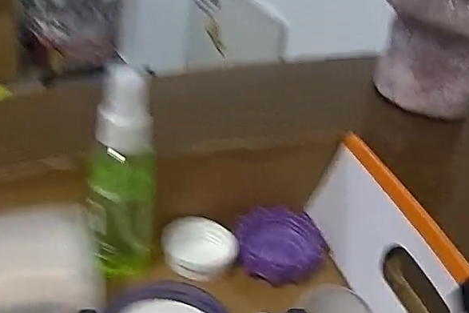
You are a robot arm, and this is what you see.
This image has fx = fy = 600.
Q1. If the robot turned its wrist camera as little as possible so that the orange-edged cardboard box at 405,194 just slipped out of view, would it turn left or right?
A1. Left

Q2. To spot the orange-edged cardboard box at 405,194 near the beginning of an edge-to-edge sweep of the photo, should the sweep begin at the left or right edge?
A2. Right

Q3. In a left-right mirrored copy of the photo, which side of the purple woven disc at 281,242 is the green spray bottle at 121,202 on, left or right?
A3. Right

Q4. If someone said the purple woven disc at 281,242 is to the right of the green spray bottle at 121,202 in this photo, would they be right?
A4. Yes

